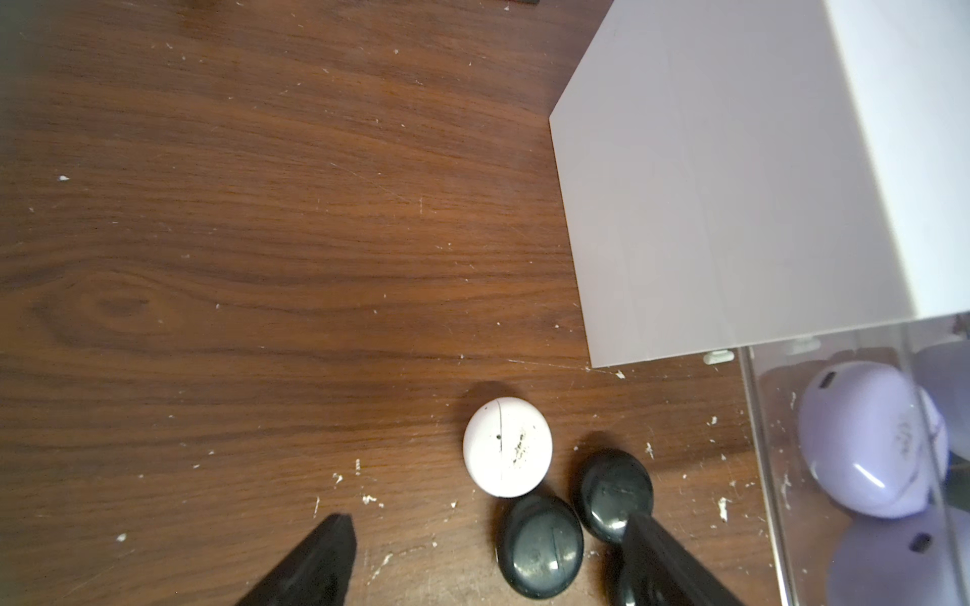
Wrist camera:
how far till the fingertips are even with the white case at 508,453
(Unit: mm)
67
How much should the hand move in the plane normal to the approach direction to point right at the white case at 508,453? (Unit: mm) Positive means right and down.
13, 48
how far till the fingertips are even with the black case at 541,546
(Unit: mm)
44
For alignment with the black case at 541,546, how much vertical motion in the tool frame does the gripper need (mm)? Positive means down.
85
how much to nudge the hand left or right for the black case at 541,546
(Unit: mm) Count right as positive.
29
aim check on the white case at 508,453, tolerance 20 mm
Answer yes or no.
no
